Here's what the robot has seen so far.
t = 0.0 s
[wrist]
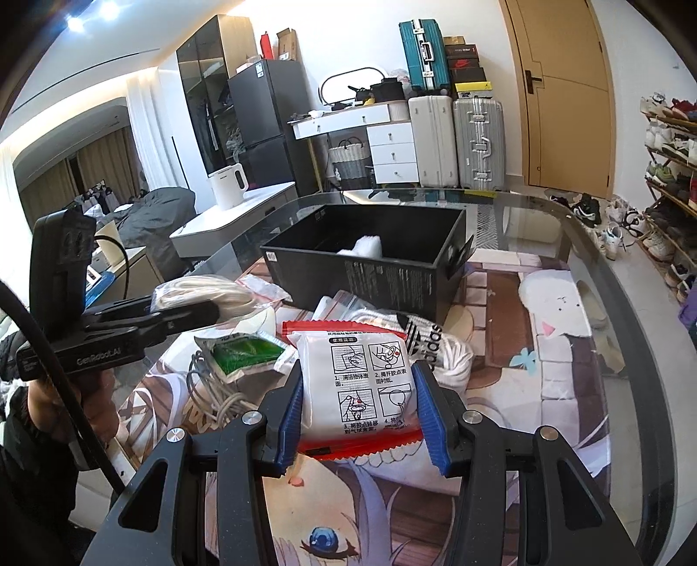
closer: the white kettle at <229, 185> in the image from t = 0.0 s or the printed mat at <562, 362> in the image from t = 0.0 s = printed mat
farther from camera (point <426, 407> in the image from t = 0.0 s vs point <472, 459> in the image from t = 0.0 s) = point <426, 407> in the image from t = 0.0 s
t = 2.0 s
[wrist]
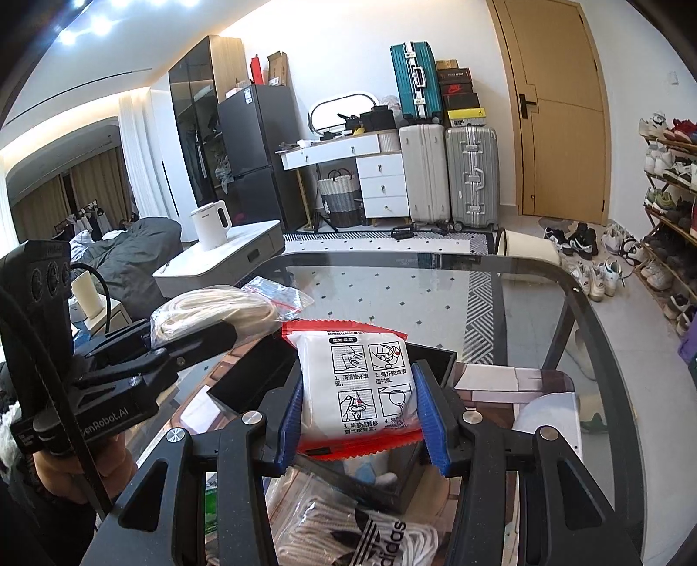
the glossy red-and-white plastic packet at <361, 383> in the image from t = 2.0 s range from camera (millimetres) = 104
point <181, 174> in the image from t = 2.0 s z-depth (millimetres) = 2318
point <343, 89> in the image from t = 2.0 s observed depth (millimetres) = 1748
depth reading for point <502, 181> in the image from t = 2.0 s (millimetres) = 1841
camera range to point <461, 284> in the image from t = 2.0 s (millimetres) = 435
